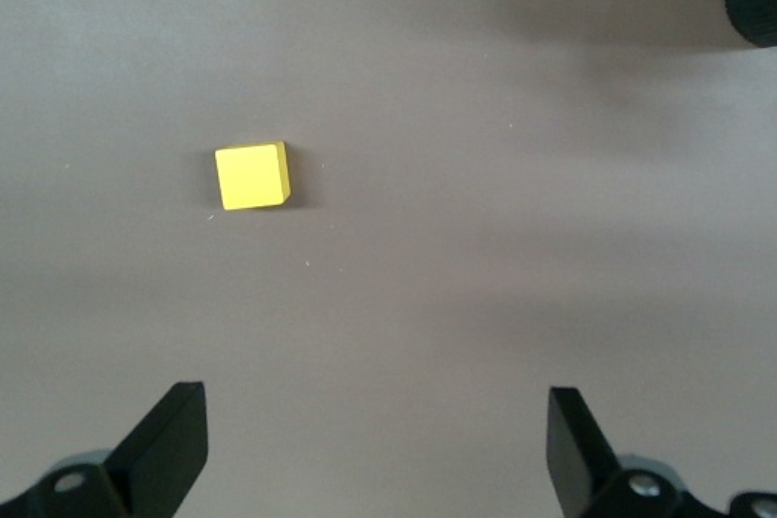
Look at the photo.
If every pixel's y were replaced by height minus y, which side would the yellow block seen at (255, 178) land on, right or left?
left

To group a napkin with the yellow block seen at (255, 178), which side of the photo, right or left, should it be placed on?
left

